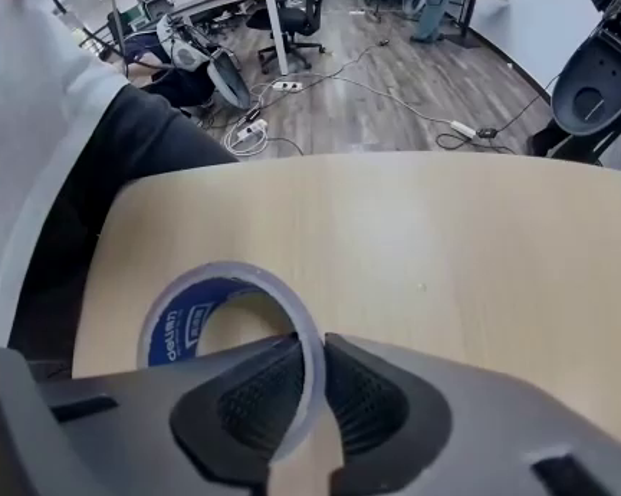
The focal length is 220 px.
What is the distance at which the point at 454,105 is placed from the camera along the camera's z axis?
3.980 feet

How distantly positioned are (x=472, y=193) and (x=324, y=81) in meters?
1.820

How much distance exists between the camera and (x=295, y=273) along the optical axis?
14.7 cm

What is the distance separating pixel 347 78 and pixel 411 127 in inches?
29.25

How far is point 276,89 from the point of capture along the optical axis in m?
1.462

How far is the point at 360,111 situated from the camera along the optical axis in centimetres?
126.0

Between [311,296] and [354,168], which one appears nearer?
[311,296]

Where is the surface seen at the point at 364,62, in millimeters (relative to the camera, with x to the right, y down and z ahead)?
(486, -1652, 1510)

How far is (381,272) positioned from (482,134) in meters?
1.544

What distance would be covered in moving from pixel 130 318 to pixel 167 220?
0.091 metres

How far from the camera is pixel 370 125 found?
120.1cm

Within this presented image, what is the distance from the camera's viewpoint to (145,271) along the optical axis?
162mm

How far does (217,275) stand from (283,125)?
1.437 metres

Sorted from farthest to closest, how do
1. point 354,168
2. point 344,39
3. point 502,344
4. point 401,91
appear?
point 344,39 > point 401,91 > point 354,168 > point 502,344

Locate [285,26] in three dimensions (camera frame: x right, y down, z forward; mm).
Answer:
(-214, -1796, 1247)

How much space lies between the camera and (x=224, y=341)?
0.454ft

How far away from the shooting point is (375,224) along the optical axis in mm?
152

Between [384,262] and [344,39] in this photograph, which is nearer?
[384,262]

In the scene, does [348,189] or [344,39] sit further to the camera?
[344,39]

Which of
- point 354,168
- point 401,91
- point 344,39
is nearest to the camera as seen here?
point 354,168

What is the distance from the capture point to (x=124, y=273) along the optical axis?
0.164m

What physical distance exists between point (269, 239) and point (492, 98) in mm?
2237

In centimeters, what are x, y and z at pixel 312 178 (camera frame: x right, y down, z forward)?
(0.2, -5.7, 17.2)
